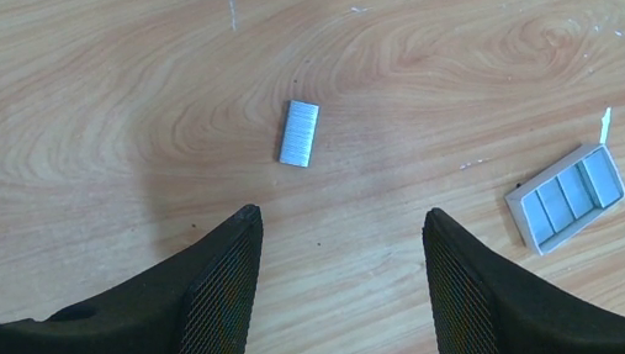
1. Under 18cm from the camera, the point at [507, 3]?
no
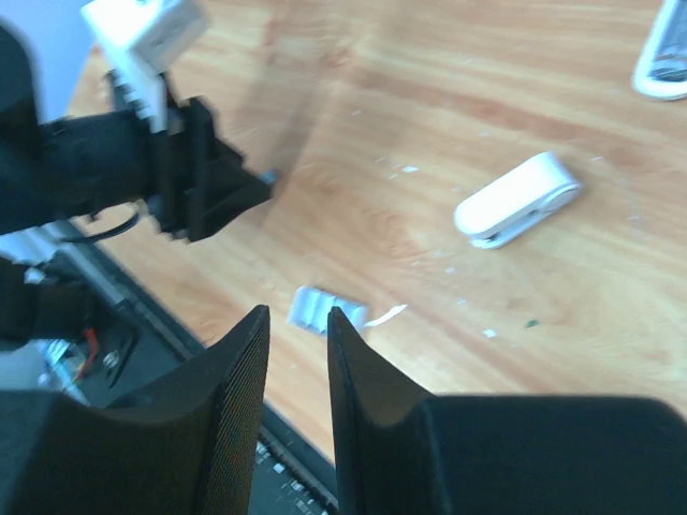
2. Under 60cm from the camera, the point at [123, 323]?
yes
